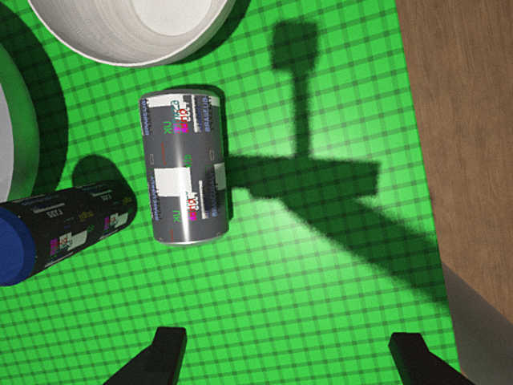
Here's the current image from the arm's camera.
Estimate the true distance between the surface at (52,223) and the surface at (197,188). 10 centimetres
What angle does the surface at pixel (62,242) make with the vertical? 0°
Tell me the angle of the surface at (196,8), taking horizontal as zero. 0°
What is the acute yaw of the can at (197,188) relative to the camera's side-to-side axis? 87°
